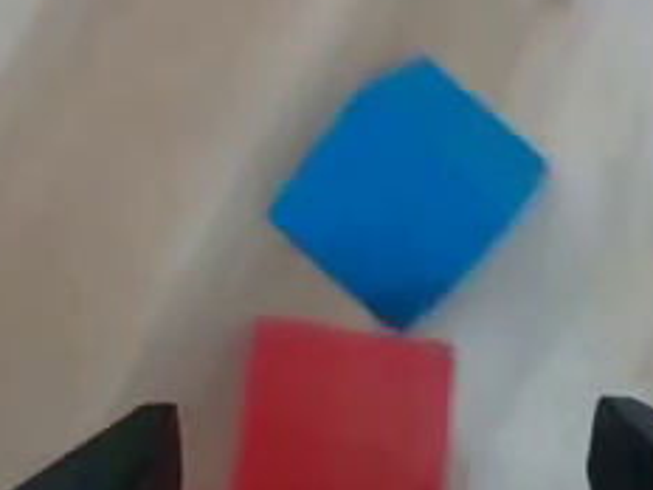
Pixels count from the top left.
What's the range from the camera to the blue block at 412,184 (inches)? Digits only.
5.8
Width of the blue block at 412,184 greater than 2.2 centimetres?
Yes.
